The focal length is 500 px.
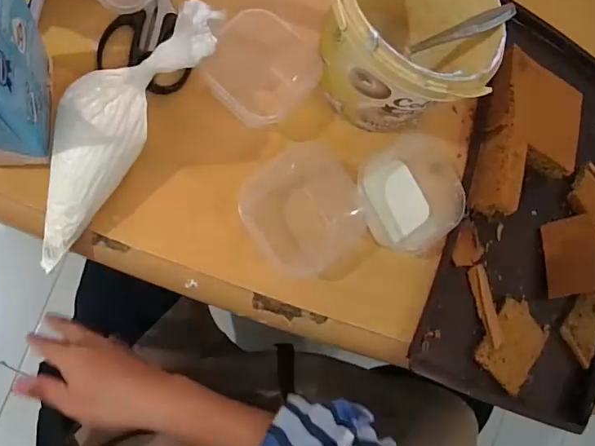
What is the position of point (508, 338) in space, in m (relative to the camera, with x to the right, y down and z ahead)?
(0.188, 0.099, 0.396)

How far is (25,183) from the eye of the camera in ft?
1.13

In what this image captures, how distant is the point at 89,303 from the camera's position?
579 millimetres

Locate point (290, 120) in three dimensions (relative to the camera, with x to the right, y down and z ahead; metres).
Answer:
(-0.004, -0.079, 0.391)

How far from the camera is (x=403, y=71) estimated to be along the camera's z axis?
0.959ft

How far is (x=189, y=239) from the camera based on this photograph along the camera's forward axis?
0.36 meters

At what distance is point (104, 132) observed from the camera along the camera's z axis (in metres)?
0.30

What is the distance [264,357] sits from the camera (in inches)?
24.53

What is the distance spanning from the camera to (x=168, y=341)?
564mm

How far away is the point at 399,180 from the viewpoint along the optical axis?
399mm

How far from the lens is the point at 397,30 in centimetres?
42.9
